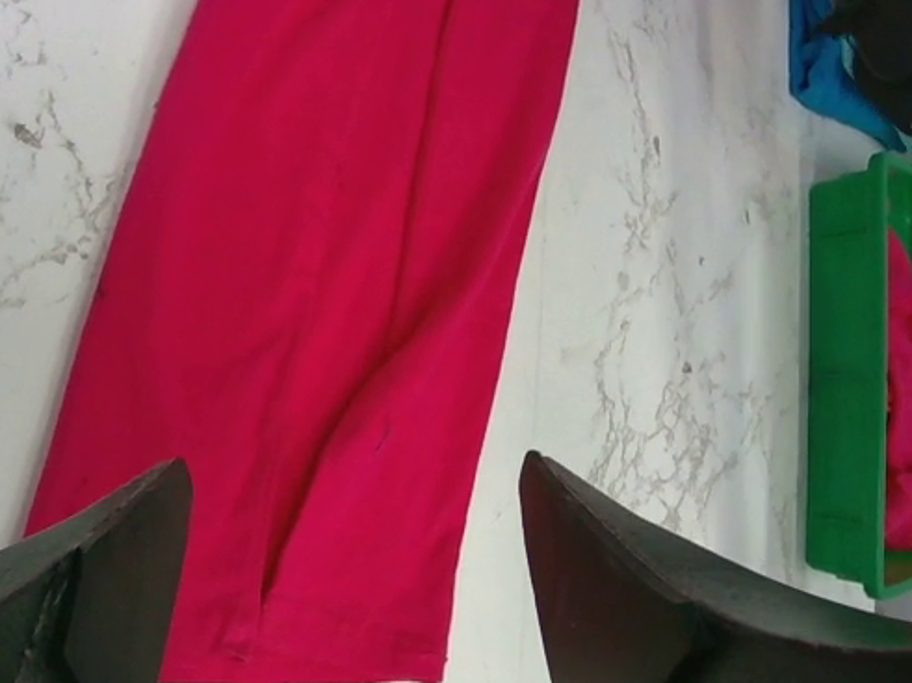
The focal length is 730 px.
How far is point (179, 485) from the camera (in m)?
0.139
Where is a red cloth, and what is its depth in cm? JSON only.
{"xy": [298, 323], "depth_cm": 34.5}
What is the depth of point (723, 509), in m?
0.565
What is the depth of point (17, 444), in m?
0.282
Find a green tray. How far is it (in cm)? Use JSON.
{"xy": [859, 242], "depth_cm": 60.4}
